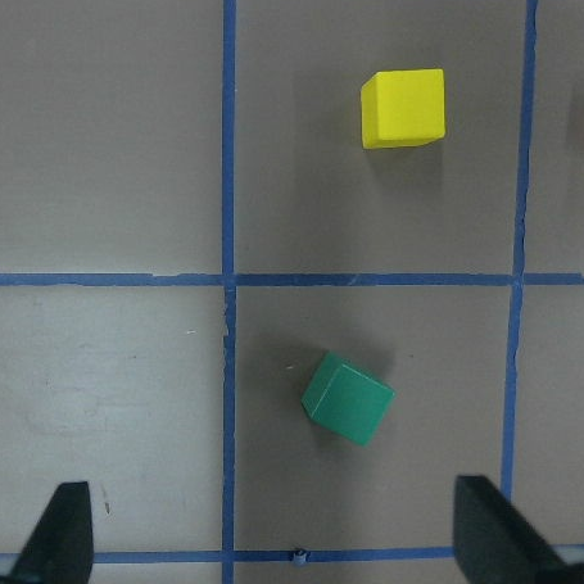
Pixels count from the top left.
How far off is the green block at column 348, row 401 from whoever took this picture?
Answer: 45.1 cm.
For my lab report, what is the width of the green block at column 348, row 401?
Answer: Roughly 6.0 cm.
